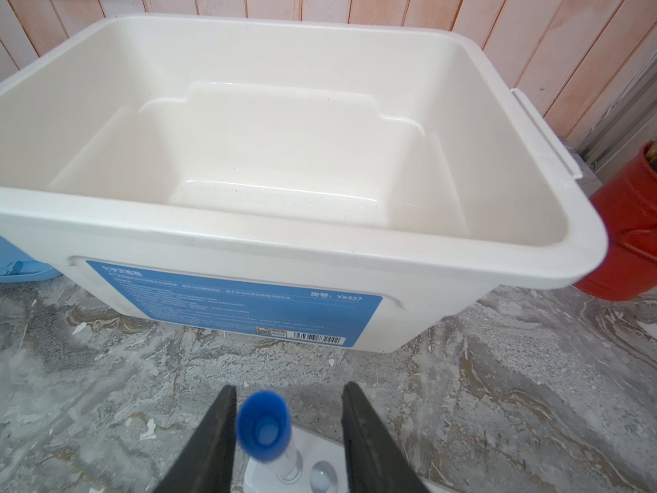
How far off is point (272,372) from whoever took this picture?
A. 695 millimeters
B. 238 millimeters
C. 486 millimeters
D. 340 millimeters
B.
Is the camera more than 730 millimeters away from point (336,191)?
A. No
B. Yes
A.
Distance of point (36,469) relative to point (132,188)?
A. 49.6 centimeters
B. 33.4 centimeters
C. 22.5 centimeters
C.
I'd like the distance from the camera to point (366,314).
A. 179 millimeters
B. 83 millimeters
A.
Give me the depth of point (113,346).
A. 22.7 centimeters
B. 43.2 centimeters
A.
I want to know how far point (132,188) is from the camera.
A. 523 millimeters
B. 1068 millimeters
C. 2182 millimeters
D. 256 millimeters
D.
